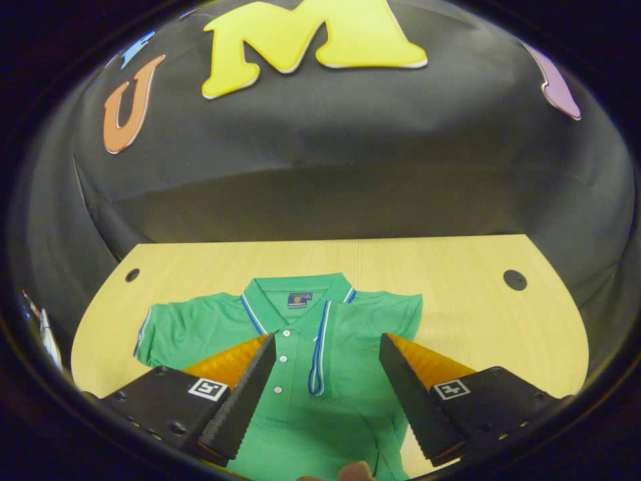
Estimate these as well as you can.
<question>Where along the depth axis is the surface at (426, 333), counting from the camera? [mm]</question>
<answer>239</answer>
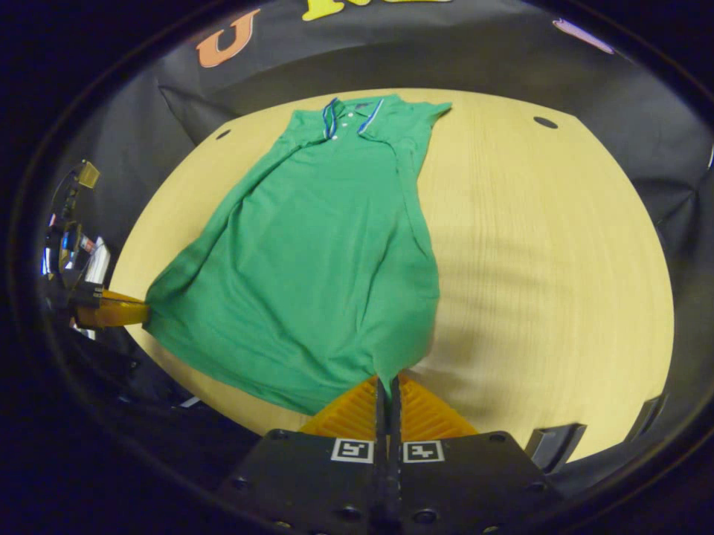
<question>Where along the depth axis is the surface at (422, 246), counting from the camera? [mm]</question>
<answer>213</answer>
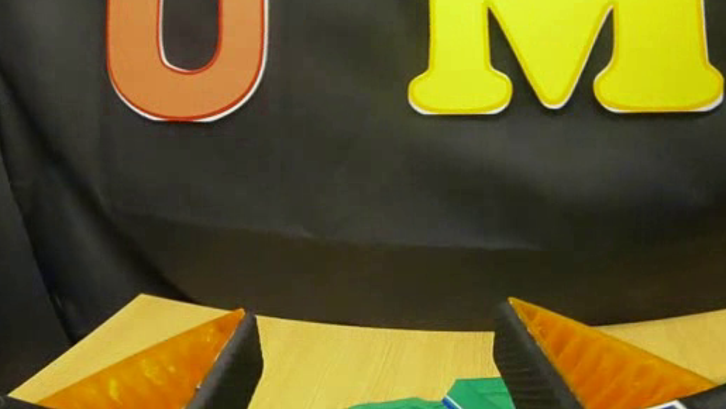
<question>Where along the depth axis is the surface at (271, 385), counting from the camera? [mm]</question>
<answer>485</answer>
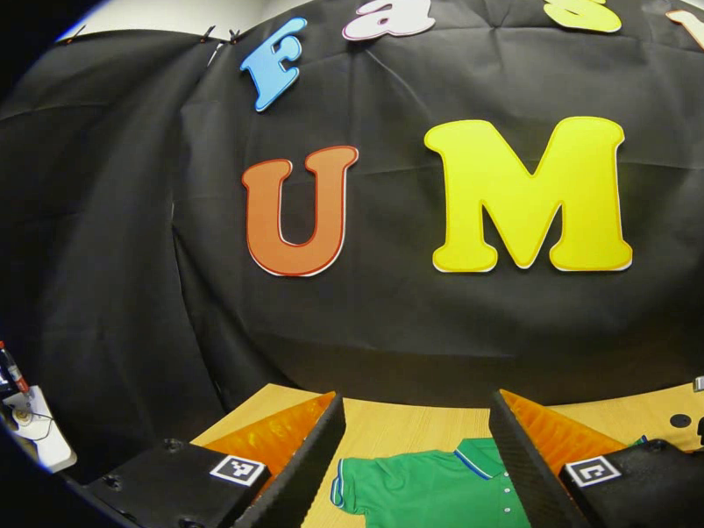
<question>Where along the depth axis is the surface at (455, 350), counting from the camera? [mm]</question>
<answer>423</answer>
